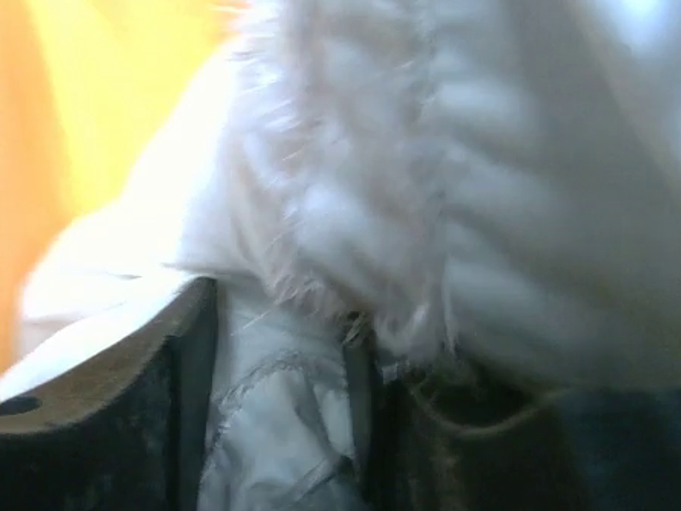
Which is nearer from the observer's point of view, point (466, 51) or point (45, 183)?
point (466, 51)

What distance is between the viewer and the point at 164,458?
3.40 inches

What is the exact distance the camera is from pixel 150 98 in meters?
0.16

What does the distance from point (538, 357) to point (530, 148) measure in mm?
30

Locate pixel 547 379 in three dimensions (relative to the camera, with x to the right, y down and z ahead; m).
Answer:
(0.030, 0.018, 0.091)

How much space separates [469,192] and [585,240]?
0.02 metres

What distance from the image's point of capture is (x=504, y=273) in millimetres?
89

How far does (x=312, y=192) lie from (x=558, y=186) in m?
0.04

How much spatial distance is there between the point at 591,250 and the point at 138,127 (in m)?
0.12

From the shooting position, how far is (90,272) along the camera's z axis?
0.14m

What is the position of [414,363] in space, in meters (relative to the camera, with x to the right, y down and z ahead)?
(0.011, 0.016, 0.092)

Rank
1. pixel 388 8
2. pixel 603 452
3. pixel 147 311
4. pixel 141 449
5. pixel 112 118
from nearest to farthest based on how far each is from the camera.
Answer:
pixel 603 452 < pixel 141 449 < pixel 388 8 < pixel 147 311 < pixel 112 118

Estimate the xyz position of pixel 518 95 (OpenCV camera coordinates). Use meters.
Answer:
(0.026, -0.023, 0.087)

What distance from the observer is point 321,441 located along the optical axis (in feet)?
0.38

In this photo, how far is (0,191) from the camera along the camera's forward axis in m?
0.15

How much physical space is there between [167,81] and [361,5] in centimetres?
7.7

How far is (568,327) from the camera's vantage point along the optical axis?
88 mm

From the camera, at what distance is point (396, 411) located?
0.237ft

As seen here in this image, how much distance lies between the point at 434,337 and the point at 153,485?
0.151 feet

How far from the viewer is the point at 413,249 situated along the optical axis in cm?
9.6

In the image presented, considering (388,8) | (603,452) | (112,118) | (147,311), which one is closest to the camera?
(603,452)

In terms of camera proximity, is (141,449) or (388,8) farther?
(388,8)

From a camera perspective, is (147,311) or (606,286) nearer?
(606,286)
